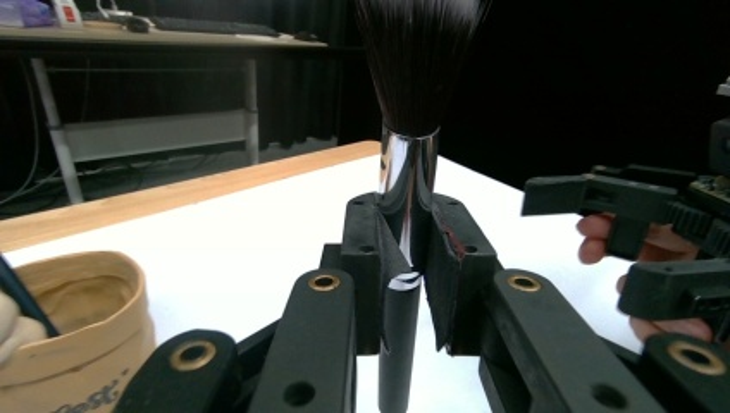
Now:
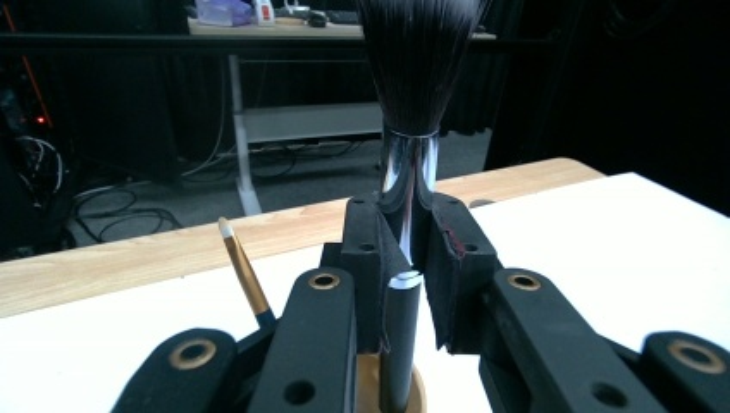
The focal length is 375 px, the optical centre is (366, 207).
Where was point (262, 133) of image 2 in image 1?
[93, 149]
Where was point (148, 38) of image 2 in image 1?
out of view
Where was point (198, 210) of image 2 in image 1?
hidden
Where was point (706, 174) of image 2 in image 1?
[497, 153]
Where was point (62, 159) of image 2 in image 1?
out of view
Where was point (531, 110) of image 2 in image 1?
[368, 111]
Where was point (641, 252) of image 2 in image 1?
hidden
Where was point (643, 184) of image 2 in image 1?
hidden
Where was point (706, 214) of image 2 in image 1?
[460, 170]
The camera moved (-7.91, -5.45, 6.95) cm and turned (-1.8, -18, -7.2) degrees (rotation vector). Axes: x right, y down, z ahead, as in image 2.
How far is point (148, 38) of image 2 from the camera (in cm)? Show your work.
Same point in image 1: out of view, so can't triangulate
Depth ~ 80.8 cm
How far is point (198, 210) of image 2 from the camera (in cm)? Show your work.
Same point in image 1: hidden, so can't triangulate
Depth ~ 161.6 cm
